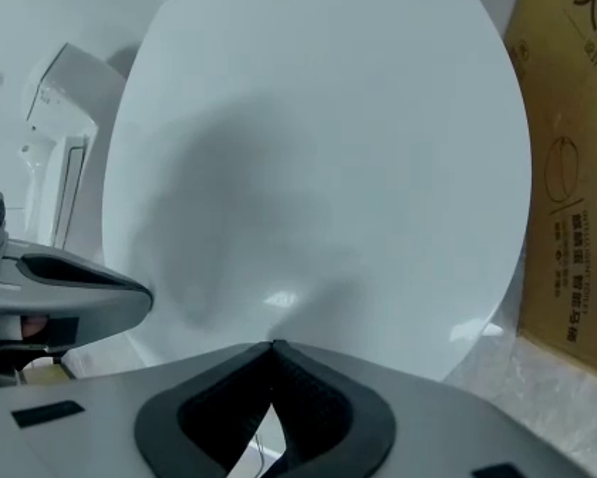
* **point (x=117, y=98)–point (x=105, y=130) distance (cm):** 12.2
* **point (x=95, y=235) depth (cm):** 53.2
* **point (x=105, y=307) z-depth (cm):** 8.7
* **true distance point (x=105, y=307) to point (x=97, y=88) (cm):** 78.6
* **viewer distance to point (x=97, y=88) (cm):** 41.2
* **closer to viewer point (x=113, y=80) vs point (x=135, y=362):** point (x=113, y=80)
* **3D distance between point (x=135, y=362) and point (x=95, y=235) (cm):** 68.6
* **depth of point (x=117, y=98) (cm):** 48.4
